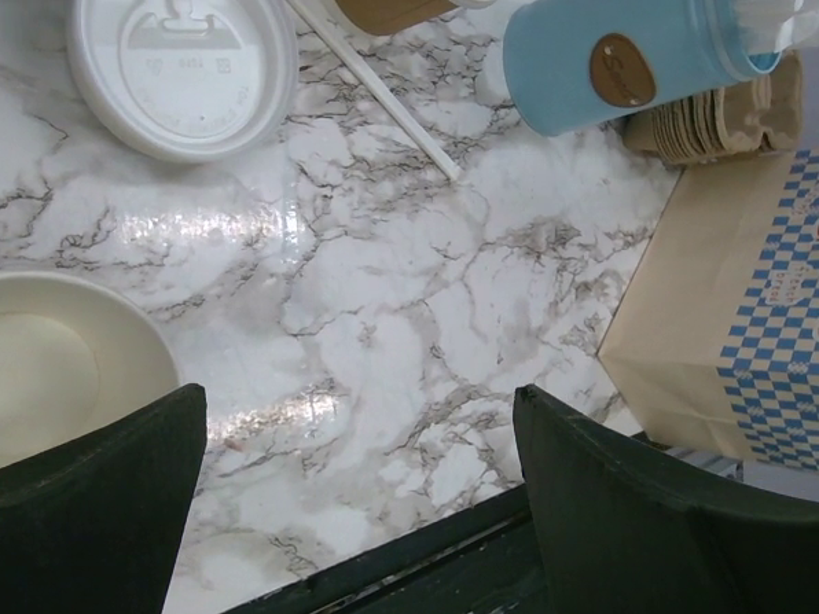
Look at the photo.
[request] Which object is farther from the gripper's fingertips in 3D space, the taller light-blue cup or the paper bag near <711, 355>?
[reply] paper bag
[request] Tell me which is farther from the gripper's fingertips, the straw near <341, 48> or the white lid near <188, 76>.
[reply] straw
